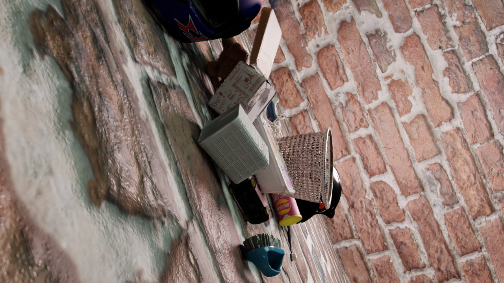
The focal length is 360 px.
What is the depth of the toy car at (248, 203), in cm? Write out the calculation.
Edge pixels: (231, 180), (255, 224)
Actual span across the line of sight ~ 10.1 cm
Span in the image = sqrt((255 - 231)**2 + (224 - 180)**2) = 50 px
Distance = focal length * actual span / span in the image = 360 * 10.1 / 50 = 72.7 cm
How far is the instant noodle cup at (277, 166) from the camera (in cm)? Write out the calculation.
Edge pixels: (259, 115), (287, 196)
Actual span across the line of sight ~ 18.6 cm
Span in the image = sqrt((287 - 259)**2 + (196 - 115)**2) = 86 px
Distance = focal length * actual span / span in the image = 360 * 18.6 / 86 = 77.9 cm
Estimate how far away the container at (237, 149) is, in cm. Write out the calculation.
Edge pixels: (215, 118), (252, 175)
Actual span across the line of sight ~ 12.7 cm
Span in the image = sqrt((252 - 215)**2 + (175 - 118)**2) = 68 px
Distance = focal length * actual span / span in the image = 360 * 12.7 / 68 = 67.2 cm
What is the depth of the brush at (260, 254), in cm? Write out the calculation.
Edge pixels: (240, 251), (284, 251)
Actual span across the line of sight ~ 8.2 cm
Span in the image = 284 - 240 = 44 px
Distance = focal length * actual span / span in the image = 360 * 8.2 / 44 = 67.1 cm
